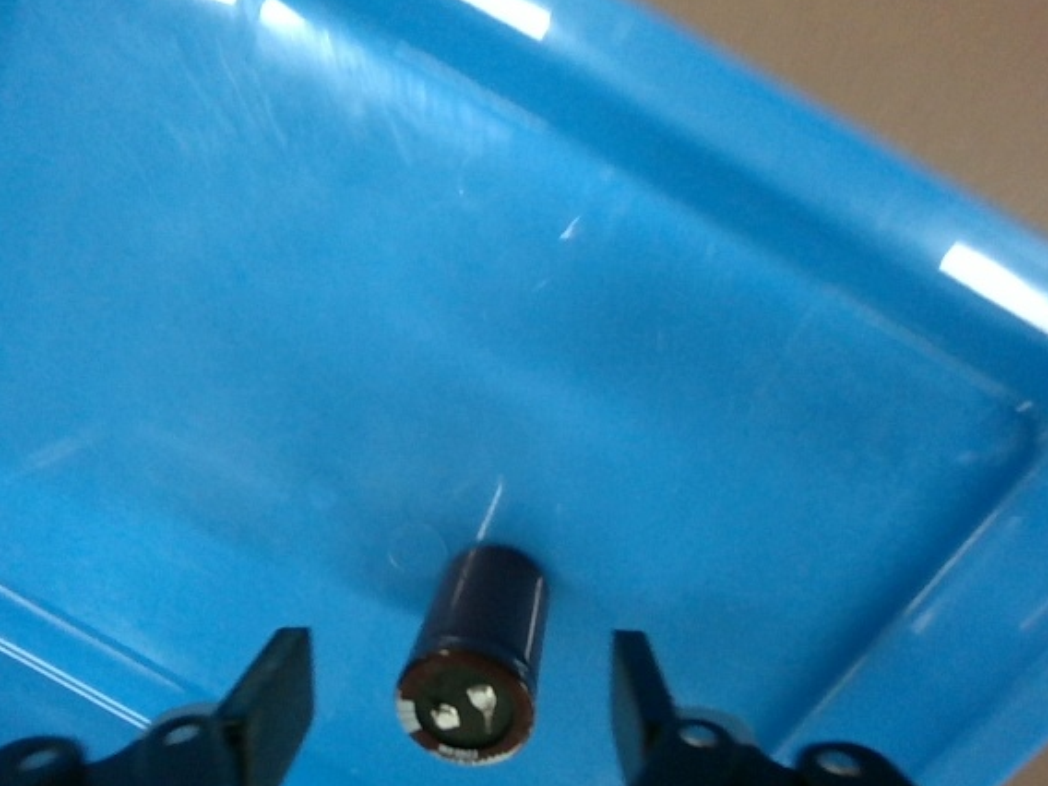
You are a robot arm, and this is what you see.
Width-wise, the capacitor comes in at 0.027 metres.
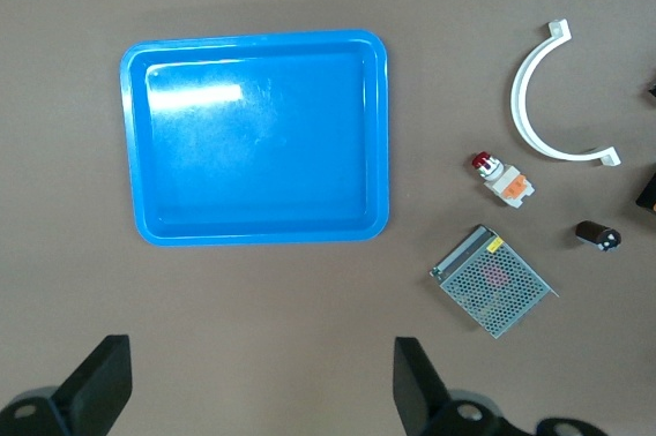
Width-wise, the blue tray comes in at 0.336 metres.
